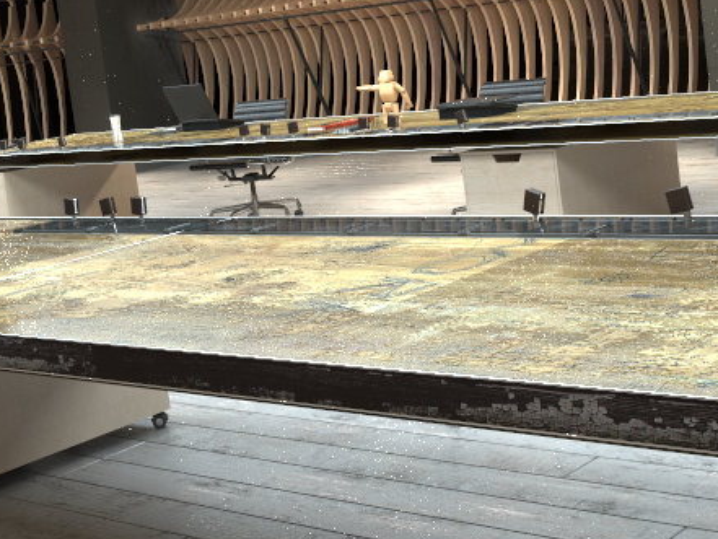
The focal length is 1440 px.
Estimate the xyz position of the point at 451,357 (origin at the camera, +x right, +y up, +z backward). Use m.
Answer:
(0.17, -0.16, -2.66)

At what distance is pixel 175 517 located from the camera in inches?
169

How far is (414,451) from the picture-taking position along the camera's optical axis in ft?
15.1

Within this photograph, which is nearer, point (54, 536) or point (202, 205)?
point (54, 536)

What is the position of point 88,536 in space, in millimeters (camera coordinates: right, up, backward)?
(-777, -762, -4221)

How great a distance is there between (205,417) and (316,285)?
6.27 feet

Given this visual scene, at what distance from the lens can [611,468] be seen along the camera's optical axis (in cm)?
422

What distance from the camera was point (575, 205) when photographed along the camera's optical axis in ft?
22.8

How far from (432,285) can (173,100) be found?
20.7ft

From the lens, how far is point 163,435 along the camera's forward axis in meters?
5.16

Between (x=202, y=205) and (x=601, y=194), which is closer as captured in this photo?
(x=601, y=194)

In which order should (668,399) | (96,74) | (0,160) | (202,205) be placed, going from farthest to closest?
(96,74) → (202,205) → (0,160) → (668,399)

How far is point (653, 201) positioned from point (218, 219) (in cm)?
322

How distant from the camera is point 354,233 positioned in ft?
13.8

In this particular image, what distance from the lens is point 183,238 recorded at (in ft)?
15.2

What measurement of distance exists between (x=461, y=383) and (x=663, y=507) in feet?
5.13

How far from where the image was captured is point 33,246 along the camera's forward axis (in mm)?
4903

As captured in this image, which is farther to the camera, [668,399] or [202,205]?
[202,205]

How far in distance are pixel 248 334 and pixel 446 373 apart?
68cm

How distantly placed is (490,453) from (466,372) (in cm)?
200

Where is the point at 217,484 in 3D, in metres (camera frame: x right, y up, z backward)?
(-0.44, -0.66, -4.54)

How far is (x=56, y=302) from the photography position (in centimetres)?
378

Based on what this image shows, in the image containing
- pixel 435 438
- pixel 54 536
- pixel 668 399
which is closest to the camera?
pixel 668 399
